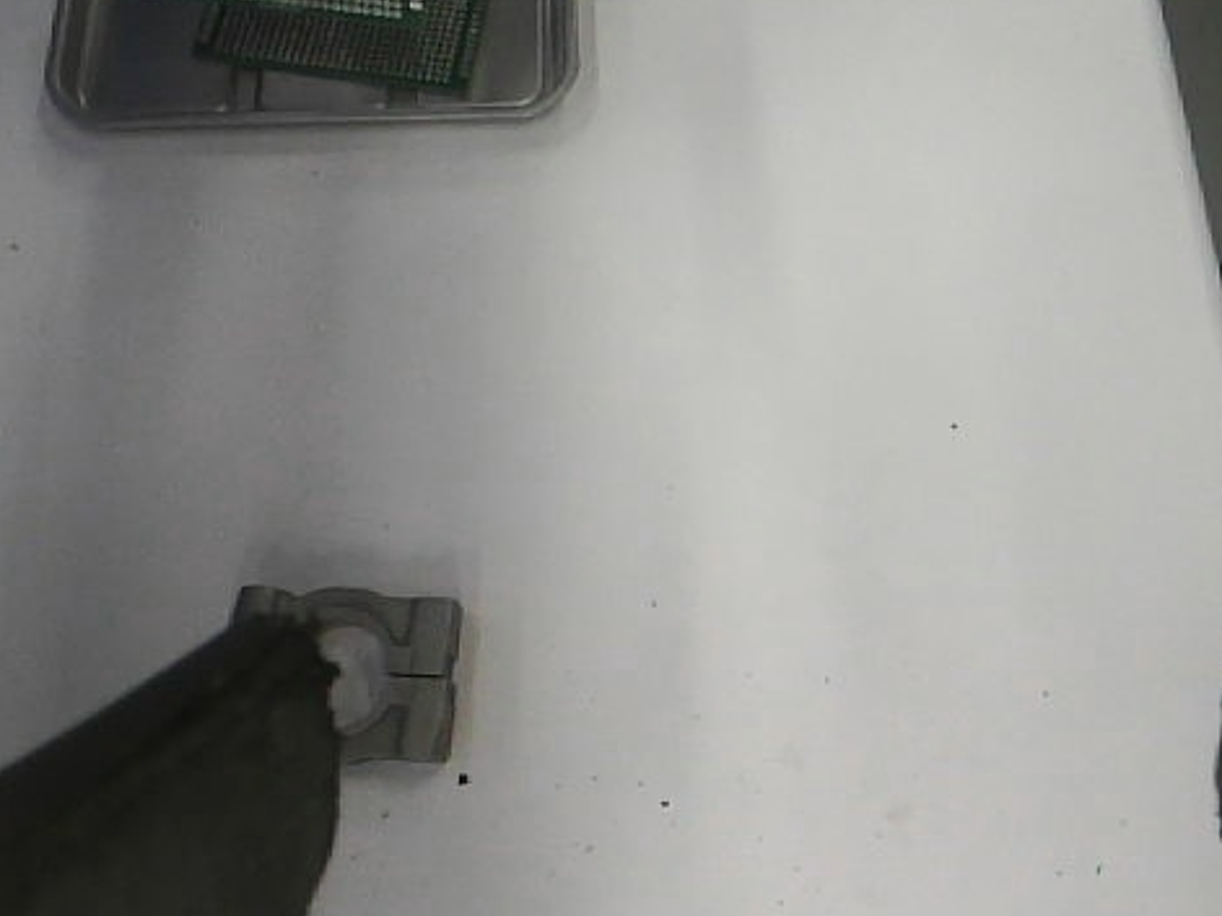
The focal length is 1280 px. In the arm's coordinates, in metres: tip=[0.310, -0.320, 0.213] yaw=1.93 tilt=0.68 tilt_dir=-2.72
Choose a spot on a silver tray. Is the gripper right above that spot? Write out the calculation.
Silver tray: at (125, 71)
Where the gripper would land: (775, 812)
Offset right in the picture ≈ -0.196 m
Offset up in the picture ≈ 0.204 m
Picture right, in the arm's axes = (cos(yaw), sin(yaw)) = (cos(1.93), sin(1.93)) = (-0.352, 0.936)
Picture up, in the arm's axes = (-sin(yaw), cos(yaw)) = (-0.936, -0.352)
Move = offset right × picture right + offset up × picture up = -0.196 × (-0.352, 0.936) + 0.204 × (-0.936, -0.352) = (-0.122, -0.255) m
Target = tip + move = (0.310, -0.320) + (-0.122, -0.255) = (0.188, -0.575) m
Length of the move = √((-0.122)² + (-0.255)²) = 0.283 m
Lined up (within 0.02 m)? 0.283 ≥ 0.02, so no
